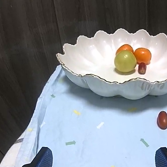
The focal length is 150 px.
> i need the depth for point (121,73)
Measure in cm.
32.8
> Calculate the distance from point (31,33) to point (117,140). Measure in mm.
411
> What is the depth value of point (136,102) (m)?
0.252
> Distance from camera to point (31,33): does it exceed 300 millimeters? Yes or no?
yes
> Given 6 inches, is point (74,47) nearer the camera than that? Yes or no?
no
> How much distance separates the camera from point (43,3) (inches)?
16.8
